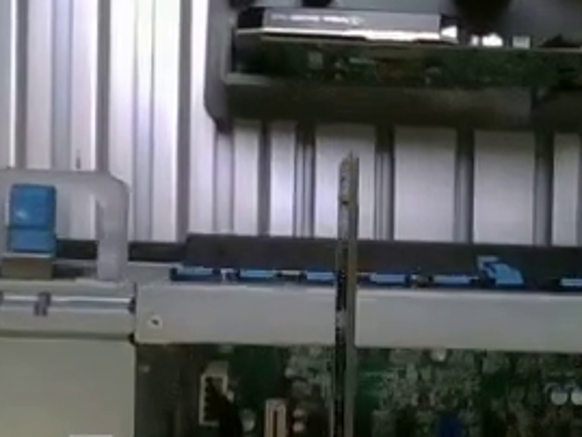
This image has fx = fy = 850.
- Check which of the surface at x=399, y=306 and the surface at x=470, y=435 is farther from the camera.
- The surface at x=470, y=435.
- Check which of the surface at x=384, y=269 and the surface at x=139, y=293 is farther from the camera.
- The surface at x=384, y=269.
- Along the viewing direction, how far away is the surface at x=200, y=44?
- About 42.2 centimetres.
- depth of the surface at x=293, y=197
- About 41.9 centimetres.
